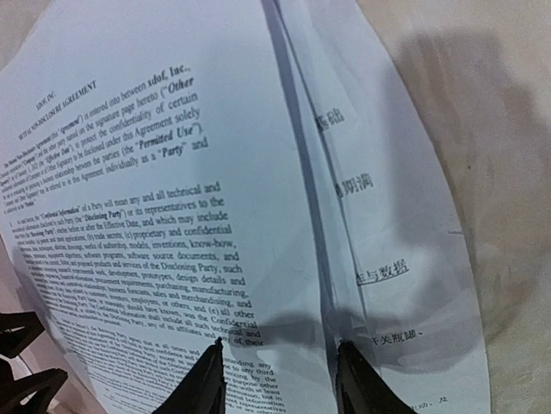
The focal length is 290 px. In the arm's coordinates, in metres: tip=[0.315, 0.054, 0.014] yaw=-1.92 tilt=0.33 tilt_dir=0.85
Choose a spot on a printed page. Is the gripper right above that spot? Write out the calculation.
Printed page: pixel (414, 275)
Going straight down, the gripper lands at: (283, 349)
Gap right in the image ~ 0.040 m
Gap up in the image ~ 0.035 m
Image right, in the arm's axes = (cos(yaw), sin(yaw)) = (cos(-1.92), sin(-1.92)) = (-0.342, -0.940)
Image up, in the arm's axes = (-sin(yaw), cos(yaw)) = (0.940, -0.342)
Move = gap right * image right + gap up * image up = 0.040 * (-0.342, -0.940) + 0.035 * (0.940, -0.342) = (0.019, -0.050) m
Goal = tip + move = (0.315, 0.054) + (0.019, -0.050) = (0.334, 0.004) m
Length of the move = sqrt(0.019**2 + (-0.050)**2) = 0.053 m
Lined up (within 0.02 m)? 0.053 >= 0.02, so no
